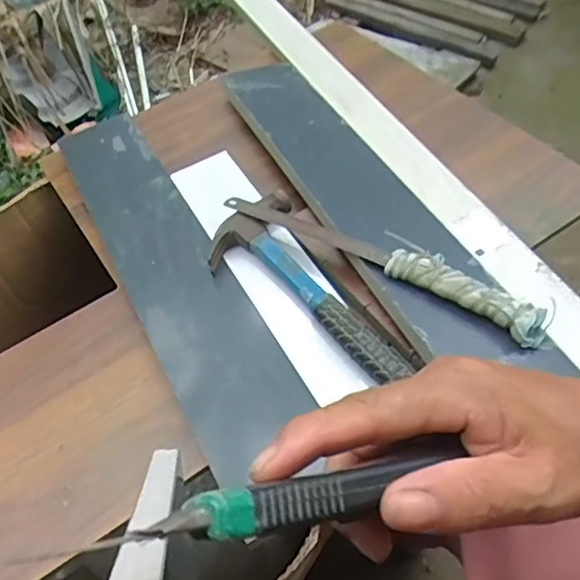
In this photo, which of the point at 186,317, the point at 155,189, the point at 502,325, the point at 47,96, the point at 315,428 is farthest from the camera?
the point at 47,96

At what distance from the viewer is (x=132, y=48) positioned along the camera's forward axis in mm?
2196

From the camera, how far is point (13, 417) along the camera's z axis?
51.8 cm

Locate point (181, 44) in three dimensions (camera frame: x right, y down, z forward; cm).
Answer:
(-40.8, -92.4, 226.5)

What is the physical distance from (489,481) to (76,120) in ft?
6.478

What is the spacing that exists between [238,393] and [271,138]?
30.4cm

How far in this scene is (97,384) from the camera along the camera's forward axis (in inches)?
20.54

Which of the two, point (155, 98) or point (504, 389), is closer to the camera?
point (504, 389)

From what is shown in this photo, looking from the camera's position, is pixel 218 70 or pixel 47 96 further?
pixel 218 70

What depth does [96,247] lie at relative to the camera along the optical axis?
62.9 cm

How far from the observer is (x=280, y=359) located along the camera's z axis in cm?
49.8

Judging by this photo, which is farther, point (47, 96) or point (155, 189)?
point (47, 96)

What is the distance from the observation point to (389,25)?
2.108m

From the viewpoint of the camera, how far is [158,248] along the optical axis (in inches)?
23.41

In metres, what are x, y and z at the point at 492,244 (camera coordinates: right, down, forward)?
(0.188, -0.042, 0.558)

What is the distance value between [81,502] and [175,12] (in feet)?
7.507

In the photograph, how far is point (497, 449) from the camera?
198 millimetres

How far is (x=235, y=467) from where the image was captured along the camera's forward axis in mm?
451

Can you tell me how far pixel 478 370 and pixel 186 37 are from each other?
235.9 cm

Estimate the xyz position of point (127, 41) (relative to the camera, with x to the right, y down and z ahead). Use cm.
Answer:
(-59.8, -91.2, 221.5)

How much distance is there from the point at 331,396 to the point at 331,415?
0.982 ft

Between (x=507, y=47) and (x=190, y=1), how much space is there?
3.827ft

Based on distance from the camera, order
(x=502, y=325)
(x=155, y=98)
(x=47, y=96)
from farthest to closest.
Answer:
(x=155, y=98)
(x=47, y=96)
(x=502, y=325)
